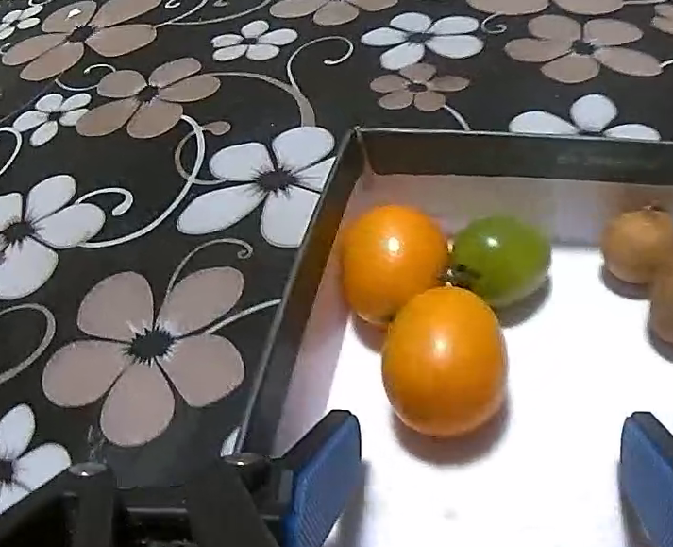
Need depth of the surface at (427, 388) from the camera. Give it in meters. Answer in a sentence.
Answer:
It's 0.164 m away.
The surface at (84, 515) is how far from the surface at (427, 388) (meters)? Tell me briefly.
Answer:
Estimated: 0.095 m.
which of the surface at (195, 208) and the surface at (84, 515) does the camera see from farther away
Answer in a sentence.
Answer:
The surface at (195, 208) is farther.
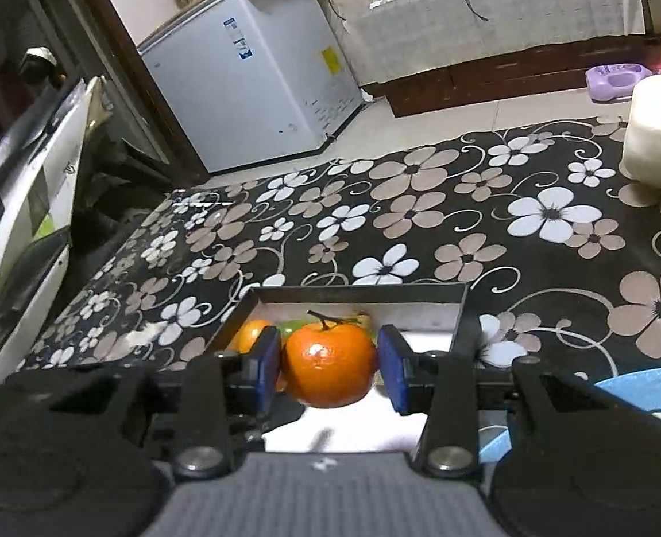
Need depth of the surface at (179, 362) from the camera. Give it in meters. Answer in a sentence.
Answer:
It's 0.372 m away.
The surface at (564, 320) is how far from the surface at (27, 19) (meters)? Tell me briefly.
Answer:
Estimated: 2.533 m.
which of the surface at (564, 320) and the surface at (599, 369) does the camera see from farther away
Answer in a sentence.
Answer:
The surface at (564, 320) is farther.
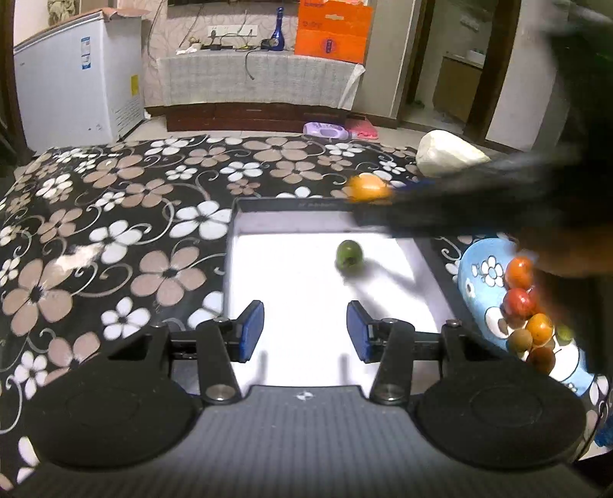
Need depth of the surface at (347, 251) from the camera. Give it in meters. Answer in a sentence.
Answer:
It's 0.258 m away.
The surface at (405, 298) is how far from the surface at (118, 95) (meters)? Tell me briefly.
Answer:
Estimated: 1.901 m.
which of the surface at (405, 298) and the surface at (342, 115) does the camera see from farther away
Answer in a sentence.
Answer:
The surface at (342, 115) is farther.
